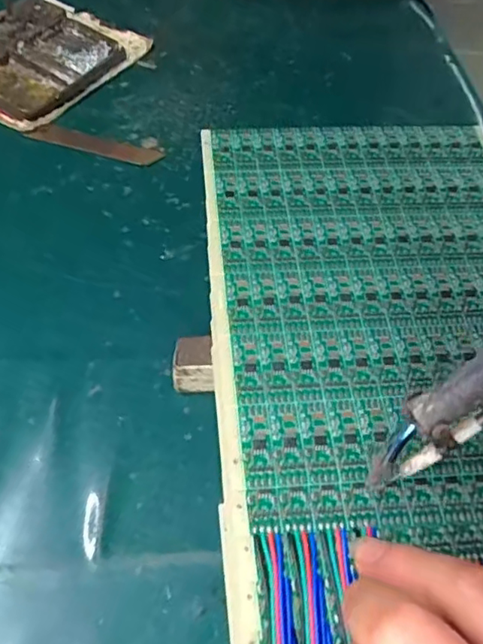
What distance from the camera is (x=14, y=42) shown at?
1.307 ft

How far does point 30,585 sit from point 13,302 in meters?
0.143

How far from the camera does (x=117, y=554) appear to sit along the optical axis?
0.781 ft

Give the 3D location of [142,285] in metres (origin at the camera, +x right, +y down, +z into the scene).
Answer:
(-0.057, -0.022, 0.315)

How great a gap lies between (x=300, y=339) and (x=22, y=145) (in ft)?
0.834

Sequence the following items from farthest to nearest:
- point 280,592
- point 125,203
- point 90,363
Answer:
point 125,203 > point 90,363 > point 280,592

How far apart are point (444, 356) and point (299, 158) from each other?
5.14 inches

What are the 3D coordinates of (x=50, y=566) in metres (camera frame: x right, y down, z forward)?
(-0.079, 0.100, 0.233)

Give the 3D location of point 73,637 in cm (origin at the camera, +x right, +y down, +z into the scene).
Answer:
(-6.5, 12.1, 22.2)

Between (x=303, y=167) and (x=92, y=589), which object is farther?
(x=303, y=167)

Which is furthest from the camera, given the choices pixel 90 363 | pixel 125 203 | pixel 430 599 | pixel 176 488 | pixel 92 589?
pixel 125 203

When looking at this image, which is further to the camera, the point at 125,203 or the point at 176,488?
the point at 125,203

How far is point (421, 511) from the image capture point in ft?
0.702

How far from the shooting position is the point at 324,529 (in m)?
0.207

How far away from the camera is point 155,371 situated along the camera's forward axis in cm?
28.6

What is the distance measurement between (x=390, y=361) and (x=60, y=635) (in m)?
0.171

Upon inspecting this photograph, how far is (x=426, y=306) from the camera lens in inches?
10.16

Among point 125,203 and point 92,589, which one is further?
point 125,203

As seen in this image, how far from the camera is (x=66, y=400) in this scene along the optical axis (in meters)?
0.271

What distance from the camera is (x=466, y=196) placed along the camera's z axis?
0.295 metres

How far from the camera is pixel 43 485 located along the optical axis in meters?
0.249

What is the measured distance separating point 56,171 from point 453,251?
25.2 cm

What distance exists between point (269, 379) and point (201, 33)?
382 mm
